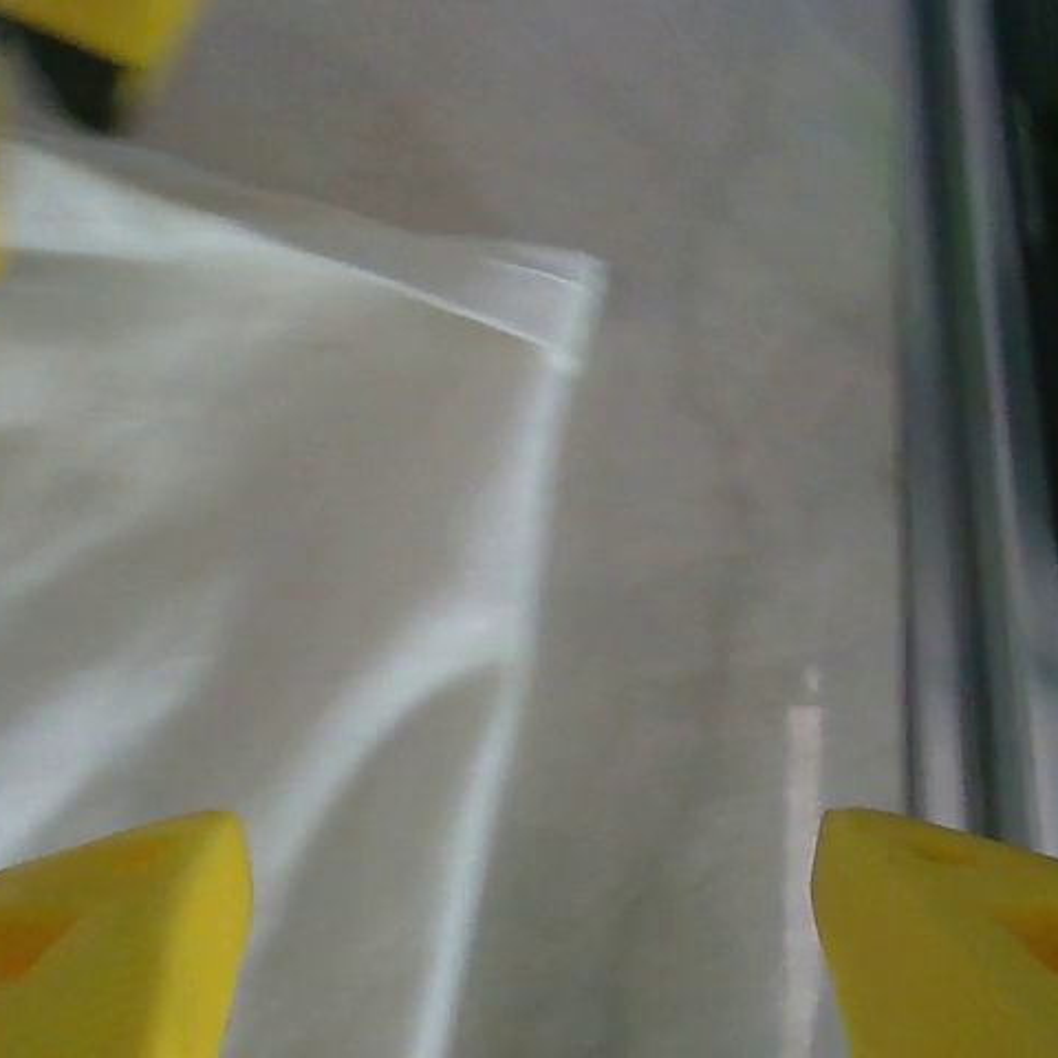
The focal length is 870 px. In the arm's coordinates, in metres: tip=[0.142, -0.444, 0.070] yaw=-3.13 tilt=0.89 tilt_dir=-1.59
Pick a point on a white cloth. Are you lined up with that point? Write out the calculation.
White cloth: pixel (190, 494)
Where the gripper would land if lowered straight down: (516, 882)
Error right in the image: about -0.061 m
Error up in the image: about 0.068 m
Image right, in the arm's axes = (cos(yaw), sin(yaw)) = (cos(-3.13), sin(-3.13)) = (-1.000, -0.012)
Image up, in the arm's axes = (-sin(yaw), cos(yaw)) = (0.012, -1.000)
Move = error right * image right + error up * image up = -0.061 * (-1.000, -0.012) + 0.068 * (0.012, -1.000) = (0.062, -0.067) m
New position = tip + move = (0.142, -0.444) + (0.062, -0.067) = (0.204, -0.511) m
Length of the move = sqrt(0.062^2 + (-0.067)^2) = 0.091 m
Lined up (within 0.02 m)? 0.091 >= 0.02, so no
